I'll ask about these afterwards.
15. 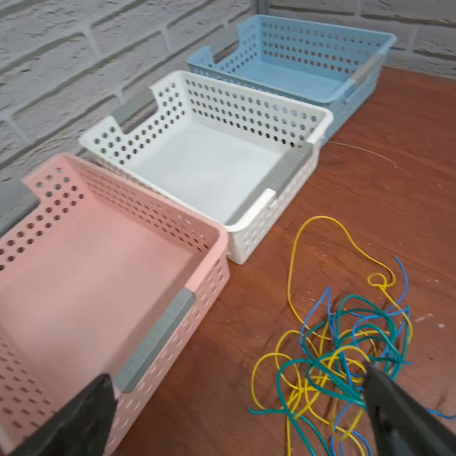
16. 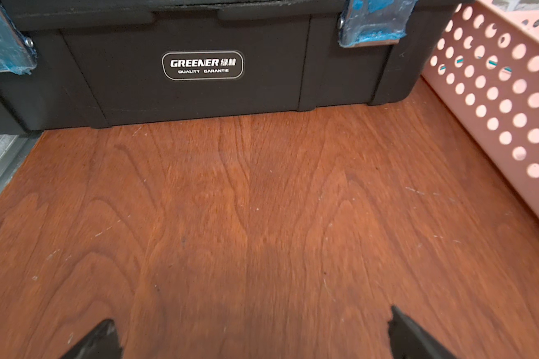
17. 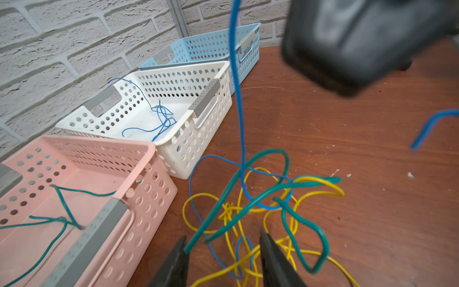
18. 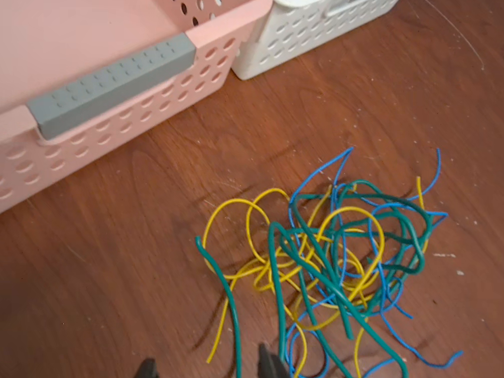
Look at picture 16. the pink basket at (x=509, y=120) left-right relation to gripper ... right
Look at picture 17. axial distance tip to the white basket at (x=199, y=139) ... 16 centimetres
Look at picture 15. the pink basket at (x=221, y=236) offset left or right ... left 2 centimetres
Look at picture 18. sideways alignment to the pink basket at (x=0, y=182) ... left 11 centimetres
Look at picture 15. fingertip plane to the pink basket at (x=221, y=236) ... 15 centimetres
